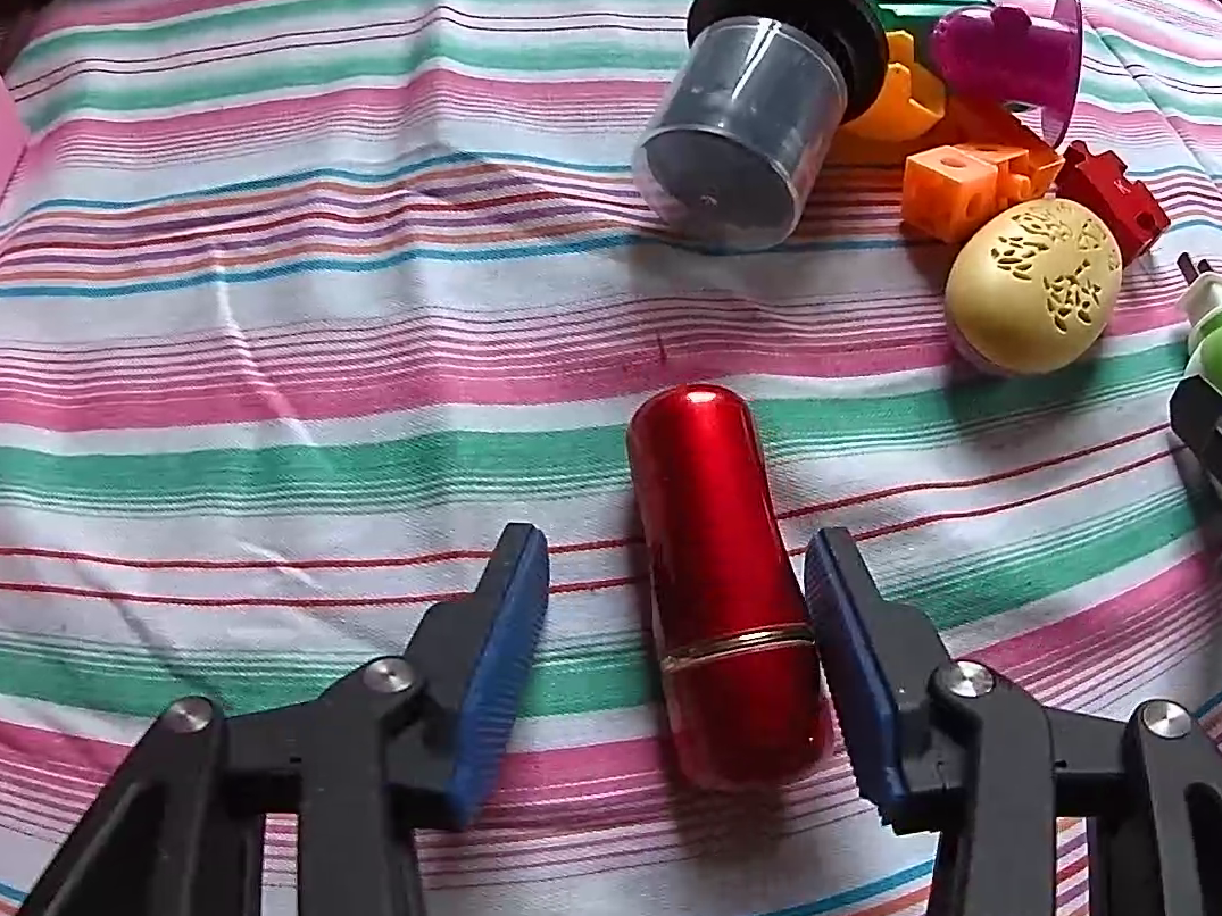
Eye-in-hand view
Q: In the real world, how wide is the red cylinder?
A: roughly 2.4 cm
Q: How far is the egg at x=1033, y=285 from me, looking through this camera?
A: roughly 15.0 cm
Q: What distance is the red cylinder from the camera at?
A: roughly 10.1 cm
